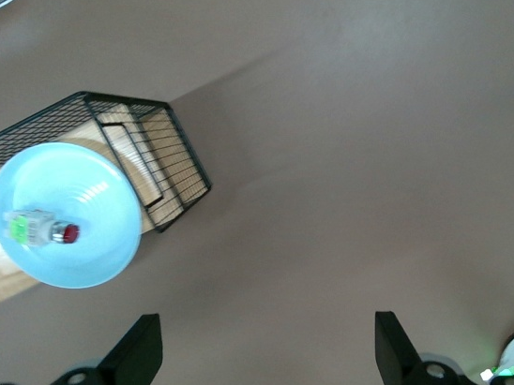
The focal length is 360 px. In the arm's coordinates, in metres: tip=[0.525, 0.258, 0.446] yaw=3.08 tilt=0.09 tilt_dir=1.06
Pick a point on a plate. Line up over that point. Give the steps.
Plate: at (61, 179)
Going straight down, the gripper lands at: (293, 170)
Gap right in the image ≈ -0.276 m
Gap up in the image ≈ 0.018 m (measured in the arm's xy plane; from this camera angle, the point appears below the landing spot)
Image right, in the arm's axes = (cos(yaw), sin(yaw)) = (cos(3.08), sin(3.08)) = (-0.998, 0.062)
Image up, in the arm's axes = (-sin(yaw), cos(yaw)) = (-0.062, -0.998)
Move = gap right × image right + gap up × image up = -0.276 × (-0.998, 0.062) + 0.018 × (-0.062, -0.998) = (0.274, -0.035) m
New position = tip + move = (0.525, 0.258) + (0.274, -0.035) = (0.799, 0.223) m
Distance to move = √(0.274² + (-0.035)²) = 0.276 m
Lined up to begin with (within 0.02 m)? 0.276 ≥ 0.02, so no
